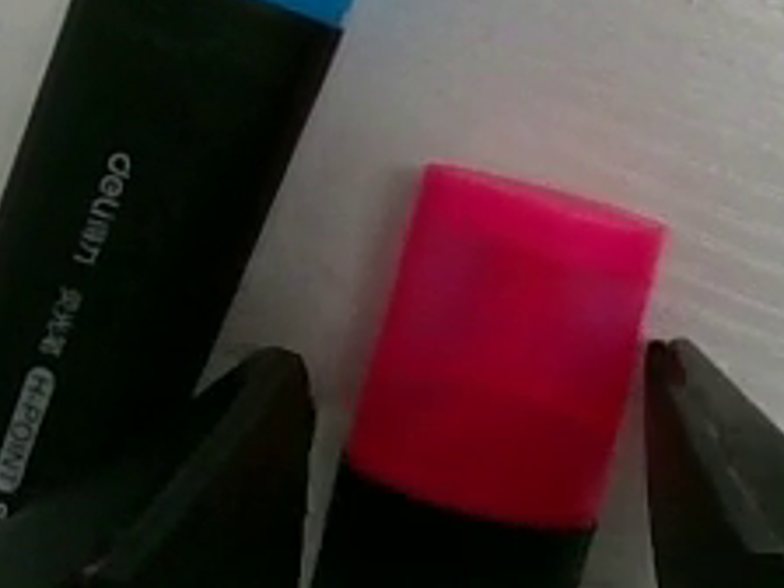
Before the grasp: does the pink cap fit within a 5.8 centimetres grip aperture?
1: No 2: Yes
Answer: 2: Yes
